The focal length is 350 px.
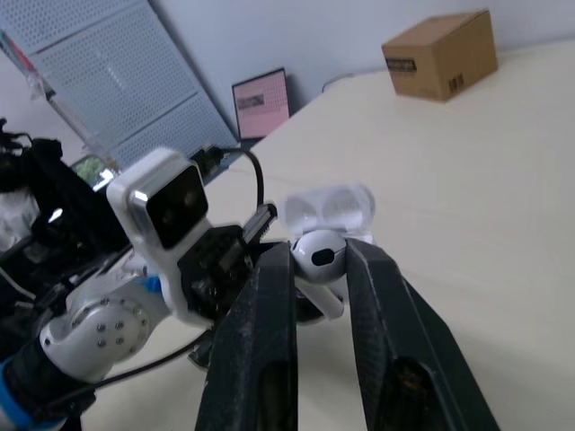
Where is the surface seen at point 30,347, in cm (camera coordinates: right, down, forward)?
(-18.3, 9.1, 24.5)

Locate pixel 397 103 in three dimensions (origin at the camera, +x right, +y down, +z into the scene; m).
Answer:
(0.193, -0.204, 0.623)

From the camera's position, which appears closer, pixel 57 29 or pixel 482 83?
pixel 482 83

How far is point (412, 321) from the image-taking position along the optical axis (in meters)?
0.07

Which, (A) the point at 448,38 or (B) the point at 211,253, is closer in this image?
(B) the point at 211,253

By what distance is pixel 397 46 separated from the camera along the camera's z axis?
55.2 centimetres

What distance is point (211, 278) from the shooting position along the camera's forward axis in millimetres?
210

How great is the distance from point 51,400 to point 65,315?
59mm

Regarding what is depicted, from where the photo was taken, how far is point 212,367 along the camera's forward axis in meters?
0.06

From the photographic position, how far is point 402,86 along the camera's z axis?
0.61 m

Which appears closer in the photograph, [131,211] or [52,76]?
[131,211]

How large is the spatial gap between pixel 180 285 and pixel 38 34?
55.56 inches

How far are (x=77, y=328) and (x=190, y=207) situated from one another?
0.12 meters

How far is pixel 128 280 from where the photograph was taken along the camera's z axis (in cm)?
25.3

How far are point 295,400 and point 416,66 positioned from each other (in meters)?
0.58

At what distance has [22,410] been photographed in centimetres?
23.8

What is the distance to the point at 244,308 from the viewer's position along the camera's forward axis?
2.77 inches

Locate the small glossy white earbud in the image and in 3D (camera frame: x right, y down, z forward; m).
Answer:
(320,252), at (0.009, 0.010, 0.098)
